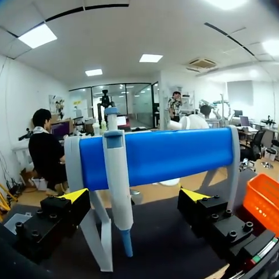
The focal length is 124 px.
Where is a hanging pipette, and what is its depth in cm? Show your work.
Position in the image: (116, 181)
Edges: (107, 183), (129, 181)
Apparent size = sqrt((129 - 107)^2 + (183 - 181)^2) = 22 px
Actual size: about 2.4 cm
Depth = focal length * actual size / apparent size = 124 * 2.4 / 22 = 13.5 cm
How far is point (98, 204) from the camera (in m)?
0.238
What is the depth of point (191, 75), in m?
4.110
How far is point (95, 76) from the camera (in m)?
4.365
